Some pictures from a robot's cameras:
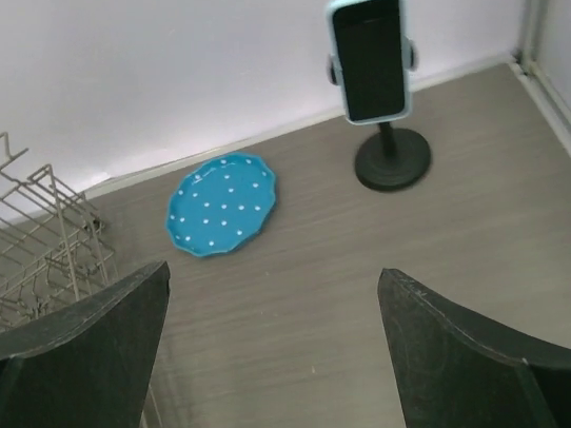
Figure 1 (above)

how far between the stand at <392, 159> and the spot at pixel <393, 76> 17.3 cm
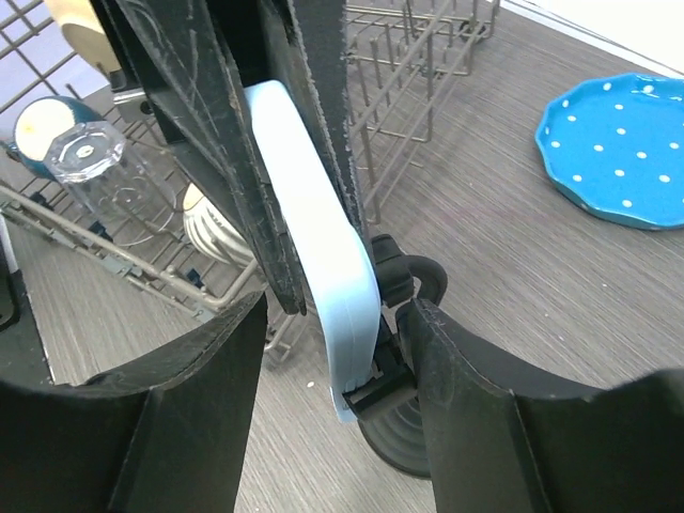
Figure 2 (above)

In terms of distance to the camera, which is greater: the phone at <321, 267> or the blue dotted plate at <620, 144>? the blue dotted plate
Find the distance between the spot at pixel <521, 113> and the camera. 46.8 cm
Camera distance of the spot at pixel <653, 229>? 35.9 cm
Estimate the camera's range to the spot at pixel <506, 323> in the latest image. 34.6 cm
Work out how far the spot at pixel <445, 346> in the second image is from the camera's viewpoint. 9.5 cm
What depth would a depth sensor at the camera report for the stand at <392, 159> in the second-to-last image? 60.3 cm
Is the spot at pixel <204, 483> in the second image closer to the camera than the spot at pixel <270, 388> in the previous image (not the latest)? yes
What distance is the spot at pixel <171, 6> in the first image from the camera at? 57.8 cm
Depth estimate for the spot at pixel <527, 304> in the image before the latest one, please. 45.6 cm
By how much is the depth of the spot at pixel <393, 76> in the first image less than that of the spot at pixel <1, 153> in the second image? 14.0 cm
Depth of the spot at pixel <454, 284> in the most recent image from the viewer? 37.2 cm
